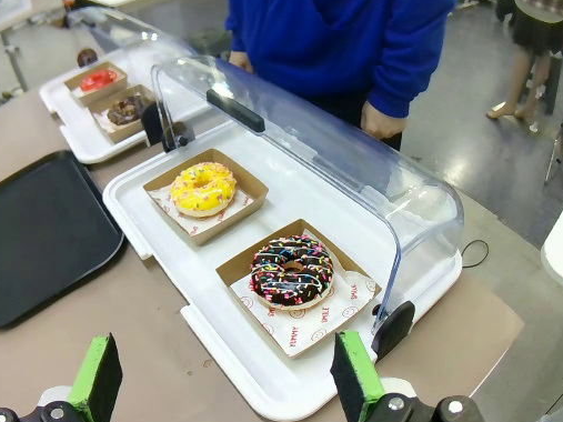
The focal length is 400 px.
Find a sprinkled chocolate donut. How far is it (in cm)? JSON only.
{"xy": [291, 269], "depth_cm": 44.1}
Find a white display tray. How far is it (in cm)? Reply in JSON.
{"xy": [284, 388], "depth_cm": 38.4}
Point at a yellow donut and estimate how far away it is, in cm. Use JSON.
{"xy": [204, 188], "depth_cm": 55.5}
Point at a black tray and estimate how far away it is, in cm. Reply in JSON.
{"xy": [40, 232], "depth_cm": 58.2}
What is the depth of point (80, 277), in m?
0.500
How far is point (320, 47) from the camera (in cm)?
66.5
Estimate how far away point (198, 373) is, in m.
0.408
